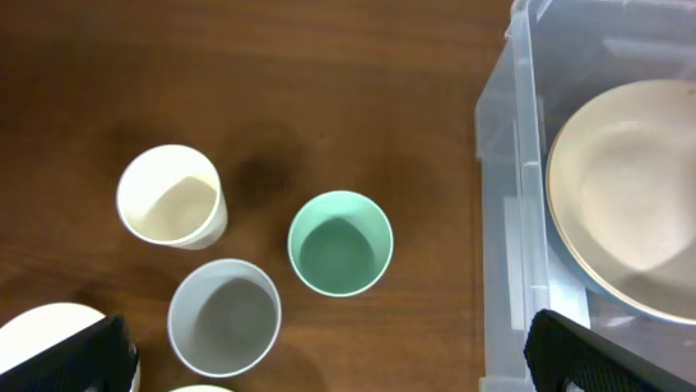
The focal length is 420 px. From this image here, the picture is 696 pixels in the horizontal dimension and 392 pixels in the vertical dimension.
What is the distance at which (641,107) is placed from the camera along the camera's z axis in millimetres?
382

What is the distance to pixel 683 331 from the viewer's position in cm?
38.6

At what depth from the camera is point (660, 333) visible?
0.384m

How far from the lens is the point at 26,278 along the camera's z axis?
0.360m

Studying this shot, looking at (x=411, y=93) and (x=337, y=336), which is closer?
(x=337, y=336)

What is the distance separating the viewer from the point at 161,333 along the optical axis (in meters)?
0.354

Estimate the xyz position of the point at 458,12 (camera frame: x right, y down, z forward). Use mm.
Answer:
(130, -217, 488)

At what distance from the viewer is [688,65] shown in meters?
0.376

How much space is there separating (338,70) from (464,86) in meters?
0.139

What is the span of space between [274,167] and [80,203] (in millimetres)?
187

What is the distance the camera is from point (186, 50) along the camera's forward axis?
0.447 meters

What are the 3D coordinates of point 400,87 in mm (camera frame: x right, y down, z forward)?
(57, -118, 449)

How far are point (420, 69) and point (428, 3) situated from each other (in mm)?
96

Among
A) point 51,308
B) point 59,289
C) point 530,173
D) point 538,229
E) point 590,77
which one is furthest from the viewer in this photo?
point 590,77

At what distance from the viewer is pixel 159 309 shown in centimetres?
36.0

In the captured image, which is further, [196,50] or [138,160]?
[196,50]

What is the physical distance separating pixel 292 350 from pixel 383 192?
0.552 feet

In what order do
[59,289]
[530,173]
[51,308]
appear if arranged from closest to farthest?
[530,173]
[51,308]
[59,289]

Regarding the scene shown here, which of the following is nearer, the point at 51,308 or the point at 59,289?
the point at 51,308

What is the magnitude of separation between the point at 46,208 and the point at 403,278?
0.343 m

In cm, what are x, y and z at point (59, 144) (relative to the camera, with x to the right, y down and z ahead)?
(-29.0, -5.1, 40.2)

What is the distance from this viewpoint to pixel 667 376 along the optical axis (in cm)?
6.7

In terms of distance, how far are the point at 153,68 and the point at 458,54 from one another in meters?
0.337
